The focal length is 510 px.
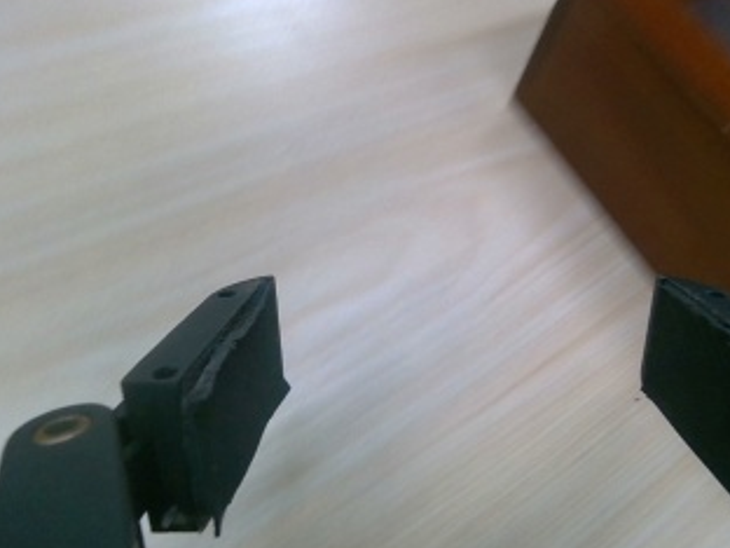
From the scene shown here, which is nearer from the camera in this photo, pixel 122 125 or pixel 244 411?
pixel 244 411

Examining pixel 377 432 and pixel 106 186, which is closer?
pixel 377 432

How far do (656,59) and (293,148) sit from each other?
0.121m

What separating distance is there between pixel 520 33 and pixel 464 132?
0.066 m

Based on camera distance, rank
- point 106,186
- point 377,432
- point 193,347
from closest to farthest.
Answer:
point 193,347 → point 377,432 → point 106,186

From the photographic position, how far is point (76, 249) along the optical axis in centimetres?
15.8

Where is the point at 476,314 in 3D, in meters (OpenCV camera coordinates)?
(0.036, 0.013, 0.161)

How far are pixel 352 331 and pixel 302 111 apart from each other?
8.6 centimetres

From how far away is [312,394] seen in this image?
146mm

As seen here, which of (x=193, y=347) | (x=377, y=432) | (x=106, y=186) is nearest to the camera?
(x=193, y=347)

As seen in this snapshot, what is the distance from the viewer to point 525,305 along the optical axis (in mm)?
163

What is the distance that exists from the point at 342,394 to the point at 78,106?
13.2cm

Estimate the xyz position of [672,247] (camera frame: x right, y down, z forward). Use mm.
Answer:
(107, -9, 167)

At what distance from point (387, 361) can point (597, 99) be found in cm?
11.7

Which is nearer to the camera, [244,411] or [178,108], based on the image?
[244,411]

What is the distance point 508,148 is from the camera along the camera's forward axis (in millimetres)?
190

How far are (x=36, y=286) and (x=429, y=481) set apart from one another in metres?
0.124

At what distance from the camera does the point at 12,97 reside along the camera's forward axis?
0.587 ft

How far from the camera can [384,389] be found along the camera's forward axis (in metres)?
0.148

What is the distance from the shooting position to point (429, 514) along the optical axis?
13.5 centimetres

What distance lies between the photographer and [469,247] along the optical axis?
17.1cm

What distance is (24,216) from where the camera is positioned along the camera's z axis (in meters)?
0.161

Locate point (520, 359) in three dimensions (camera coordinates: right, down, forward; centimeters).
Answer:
(4.9, 2.7, 15.6)
